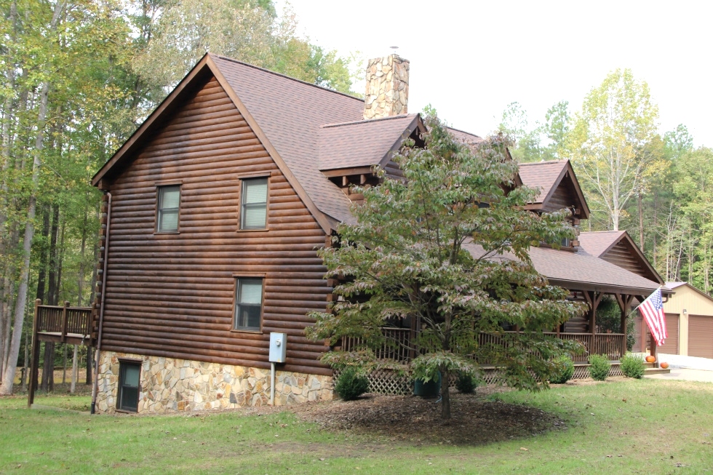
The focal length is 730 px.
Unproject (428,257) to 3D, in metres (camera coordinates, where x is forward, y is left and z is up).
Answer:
(12.85, -1.28, -0.36)

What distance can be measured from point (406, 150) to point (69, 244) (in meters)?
27.1

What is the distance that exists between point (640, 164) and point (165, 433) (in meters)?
36.4

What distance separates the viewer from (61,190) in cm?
3203

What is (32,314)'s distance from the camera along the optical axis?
41.0 m

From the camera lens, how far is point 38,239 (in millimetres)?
31797

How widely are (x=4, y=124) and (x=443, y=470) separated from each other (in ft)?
77.4

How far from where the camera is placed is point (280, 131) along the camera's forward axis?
62.5 feet

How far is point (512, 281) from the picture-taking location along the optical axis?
13.2 metres

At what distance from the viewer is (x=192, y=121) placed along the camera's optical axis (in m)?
20.2

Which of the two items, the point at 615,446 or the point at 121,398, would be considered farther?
the point at 121,398

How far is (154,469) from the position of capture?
33.1 ft

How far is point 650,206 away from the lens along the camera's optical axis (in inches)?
2406

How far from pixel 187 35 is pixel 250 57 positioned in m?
3.06

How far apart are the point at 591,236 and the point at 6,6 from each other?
2460 centimetres

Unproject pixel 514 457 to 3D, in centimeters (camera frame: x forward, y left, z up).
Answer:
(1098, -238, -331)

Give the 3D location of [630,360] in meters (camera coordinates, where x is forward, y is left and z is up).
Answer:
(21.83, -8.22, -3.69)

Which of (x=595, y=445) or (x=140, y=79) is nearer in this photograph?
(x=595, y=445)

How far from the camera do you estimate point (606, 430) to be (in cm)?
1325

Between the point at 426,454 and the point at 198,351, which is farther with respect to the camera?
the point at 198,351

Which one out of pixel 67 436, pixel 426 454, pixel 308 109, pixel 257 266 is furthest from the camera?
pixel 308 109

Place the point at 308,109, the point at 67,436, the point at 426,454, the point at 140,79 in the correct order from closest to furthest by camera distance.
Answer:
the point at 426,454 → the point at 67,436 → the point at 308,109 → the point at 140,79

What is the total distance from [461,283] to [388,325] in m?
5.70
